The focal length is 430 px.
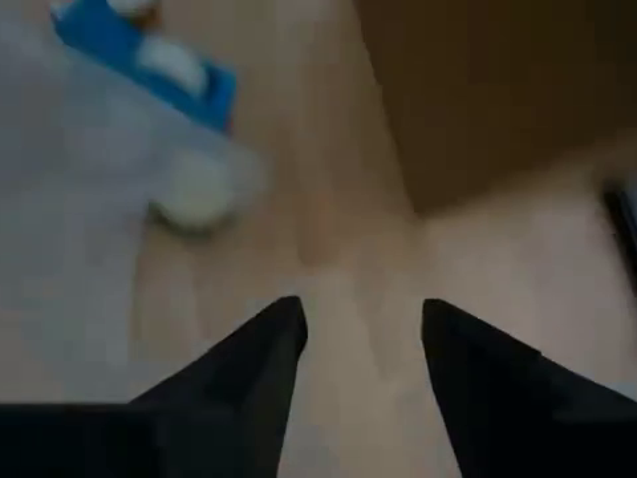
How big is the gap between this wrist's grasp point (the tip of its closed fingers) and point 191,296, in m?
0.232

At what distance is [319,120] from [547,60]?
19.1 centimetres

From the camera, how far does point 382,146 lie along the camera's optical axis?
41.2cm

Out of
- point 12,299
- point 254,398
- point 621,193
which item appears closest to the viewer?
point 254,398

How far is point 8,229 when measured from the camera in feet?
0.928

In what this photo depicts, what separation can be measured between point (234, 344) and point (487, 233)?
15.84 inches

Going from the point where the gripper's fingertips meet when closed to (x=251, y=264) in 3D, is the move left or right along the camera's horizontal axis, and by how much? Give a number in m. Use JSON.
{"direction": "left", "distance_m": 0.063}

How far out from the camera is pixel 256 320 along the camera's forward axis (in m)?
0.086

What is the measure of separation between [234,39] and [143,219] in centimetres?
18.5

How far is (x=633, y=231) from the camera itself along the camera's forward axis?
20.18 inches

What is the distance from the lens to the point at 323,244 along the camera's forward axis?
1.187 ft

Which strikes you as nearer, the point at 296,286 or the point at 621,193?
the point at 296,286

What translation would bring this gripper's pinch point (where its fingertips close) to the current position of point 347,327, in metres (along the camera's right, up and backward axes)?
(0.012, -0.053, -0.240)

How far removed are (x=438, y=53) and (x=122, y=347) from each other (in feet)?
1.063

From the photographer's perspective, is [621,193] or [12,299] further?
[621,193]

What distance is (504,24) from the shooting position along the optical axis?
0.285 m

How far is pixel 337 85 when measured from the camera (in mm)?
411

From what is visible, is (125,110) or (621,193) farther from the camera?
(621,193)

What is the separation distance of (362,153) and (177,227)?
0.181 meters

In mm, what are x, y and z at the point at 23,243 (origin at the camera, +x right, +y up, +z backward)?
(-197, -3, -284)

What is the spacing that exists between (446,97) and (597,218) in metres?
0.288

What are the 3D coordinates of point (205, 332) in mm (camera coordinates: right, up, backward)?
(-82, -68, -311)

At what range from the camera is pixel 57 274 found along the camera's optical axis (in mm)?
287

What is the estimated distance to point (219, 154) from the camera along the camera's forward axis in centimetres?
35.1

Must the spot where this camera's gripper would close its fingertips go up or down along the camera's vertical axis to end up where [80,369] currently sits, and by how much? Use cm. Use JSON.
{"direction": "down", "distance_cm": 6.6}

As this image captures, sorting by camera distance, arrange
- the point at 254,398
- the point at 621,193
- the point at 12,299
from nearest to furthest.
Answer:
the point at 254,398 → the point at 12,299 → the point at 621,193

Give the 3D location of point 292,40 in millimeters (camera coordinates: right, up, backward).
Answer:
(-25, 188, -406)
